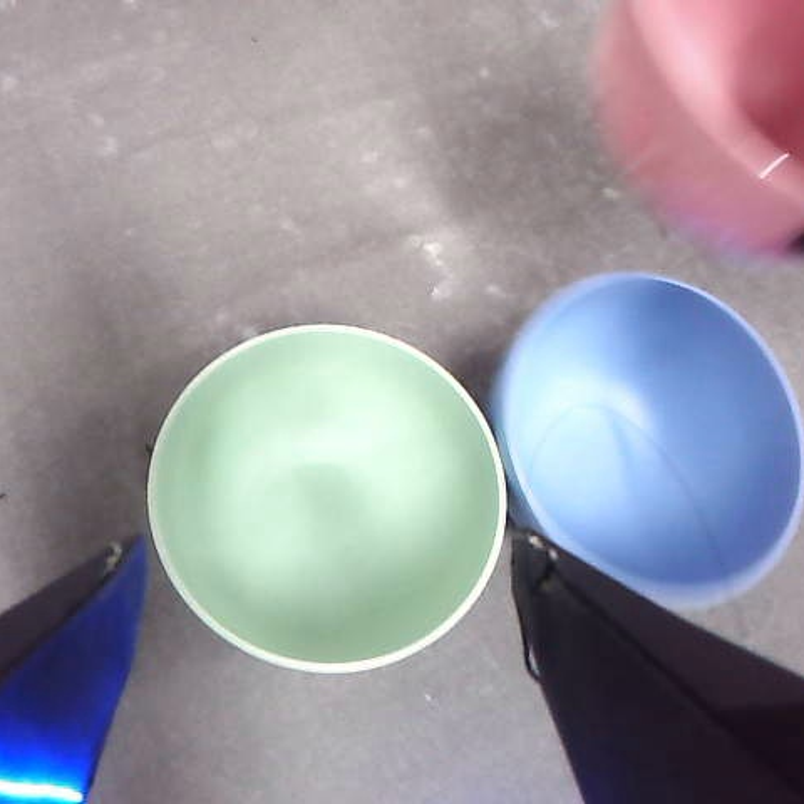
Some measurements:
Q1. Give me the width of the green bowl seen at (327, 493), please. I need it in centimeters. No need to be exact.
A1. It's about 15 centimeters across.

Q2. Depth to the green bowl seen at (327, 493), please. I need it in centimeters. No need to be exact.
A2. I'd say 39 centimeters.

